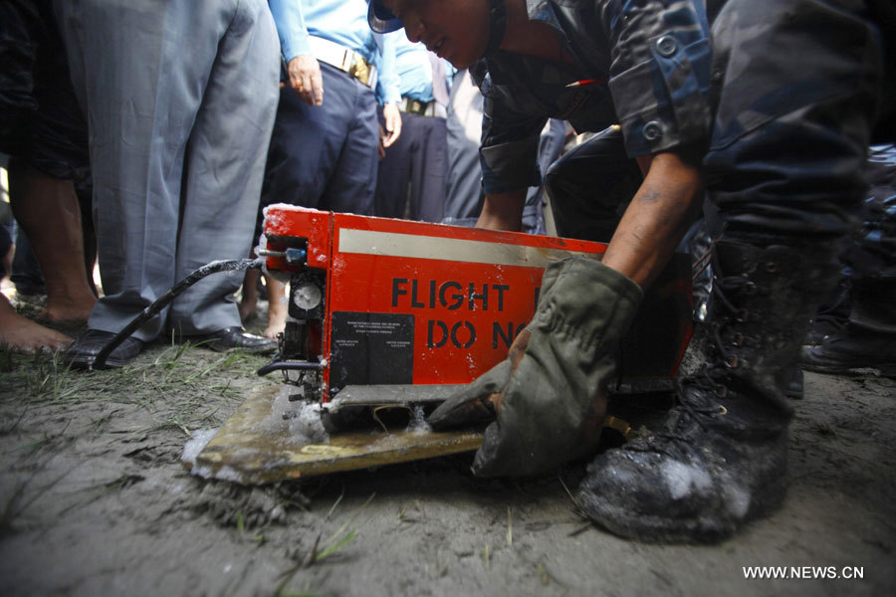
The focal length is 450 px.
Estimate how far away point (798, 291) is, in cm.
38.9
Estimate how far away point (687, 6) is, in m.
0.410
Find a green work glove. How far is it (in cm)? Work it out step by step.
Location: (551, 374)
Edge pixels: (485, 476), (614, 271)
Size in pixels = √((614 - 485)² + (476 - 271)²) = 242 px
Real size ≈ 21.0 cm
Depth = focal length × real size / size in pixels = 450 × 21.0 / 242 = 39.0 cm
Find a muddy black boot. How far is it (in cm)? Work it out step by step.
Location: (720, 411)
Edge pixels: (651, 539), (806, 250)
Size in pixels = √((806 - 651)² + (539 - 250)²) = 328 px
Real size ≈ 28.7 cm
Depth = focal length × real size / size in pixels = 450 × 28.7 / 328 = 39.4 cm
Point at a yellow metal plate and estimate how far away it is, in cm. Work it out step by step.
Location: (303, 459)
Edge pixels: (199, 453), (480, 443)
Size in pixels = √((480 - 199)² + (453 - 443)²) = 281 px
Real size ≈ 24.8 cm
Depth = focal length × real size / size in pixels = 450 × 24.8 / 281 = 39.7 cm
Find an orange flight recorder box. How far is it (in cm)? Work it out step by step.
Location: (436, 300)
Edge pixels: (269, 271), (690, 321)
Size in pixels = √((690 - 269)² + (321 - 271)²) = 424 px
Real size ≈ 43.7 cm
Depth = focal length × real size / size in pixels = 450 × 43.7 / 424 = 46.4 cm
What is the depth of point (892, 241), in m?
0.767
